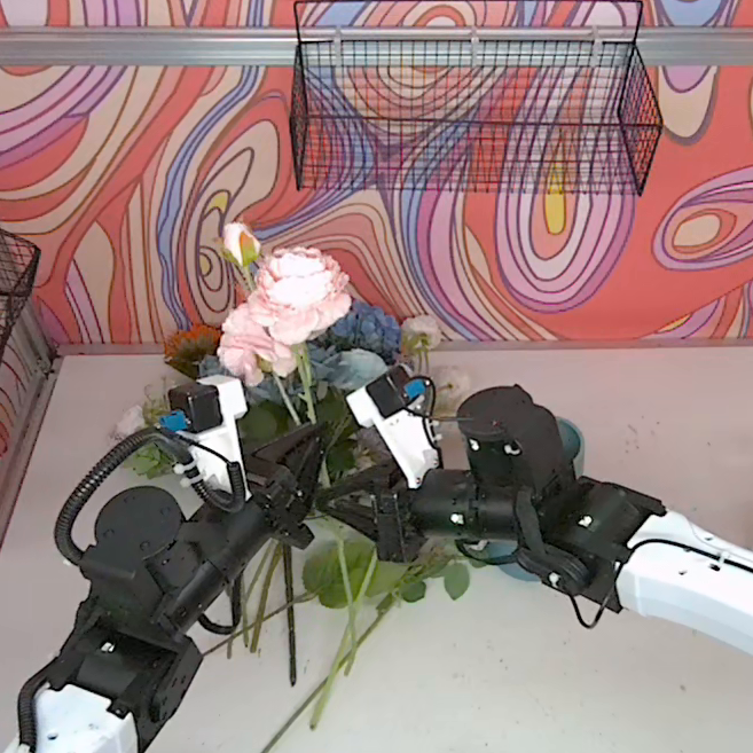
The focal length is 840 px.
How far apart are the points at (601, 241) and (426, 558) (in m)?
0.523
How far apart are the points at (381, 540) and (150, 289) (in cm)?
69.3
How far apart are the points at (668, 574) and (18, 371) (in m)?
1.017
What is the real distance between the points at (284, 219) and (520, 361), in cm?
40.9
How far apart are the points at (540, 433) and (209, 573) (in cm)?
26.1
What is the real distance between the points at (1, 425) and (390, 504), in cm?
76.1
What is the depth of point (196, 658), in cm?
60.0
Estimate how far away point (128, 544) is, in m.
0.541
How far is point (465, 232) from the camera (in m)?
1.150
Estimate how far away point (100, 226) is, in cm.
112.4
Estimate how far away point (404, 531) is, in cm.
66.3
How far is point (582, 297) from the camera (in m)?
1.234
